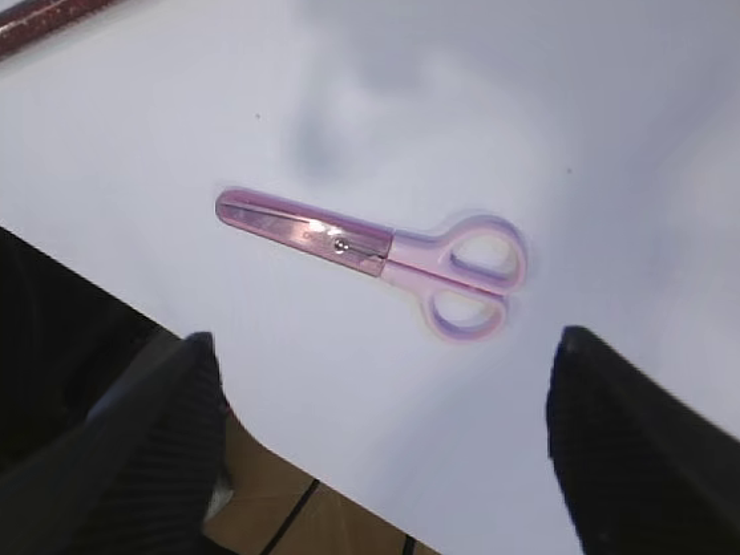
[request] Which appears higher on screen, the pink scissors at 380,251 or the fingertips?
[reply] the pink scissors at 380,251
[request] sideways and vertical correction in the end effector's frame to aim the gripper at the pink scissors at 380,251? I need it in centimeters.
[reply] right: 0.2, down: 4.5
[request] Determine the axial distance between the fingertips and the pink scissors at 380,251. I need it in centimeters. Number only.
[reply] 12.4
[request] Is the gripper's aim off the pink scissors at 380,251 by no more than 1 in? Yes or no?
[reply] no
